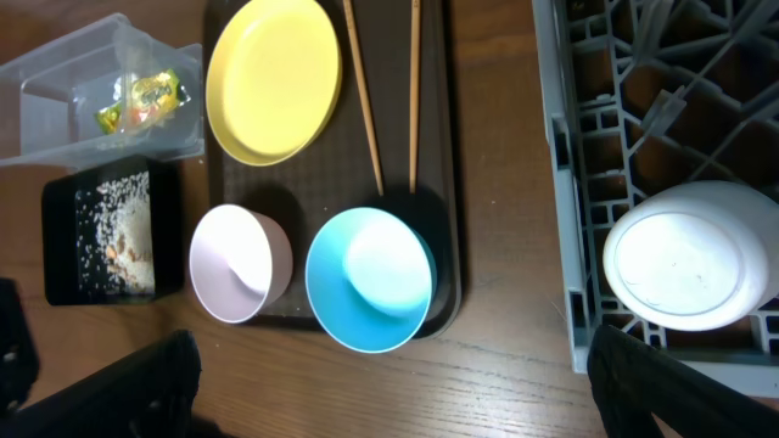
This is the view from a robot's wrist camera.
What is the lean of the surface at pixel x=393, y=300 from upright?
Approximately 86°.
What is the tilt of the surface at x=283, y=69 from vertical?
Approximately 89°.
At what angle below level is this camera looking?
Approximately 64°.
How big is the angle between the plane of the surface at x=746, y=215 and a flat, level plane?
Approximately 61°.
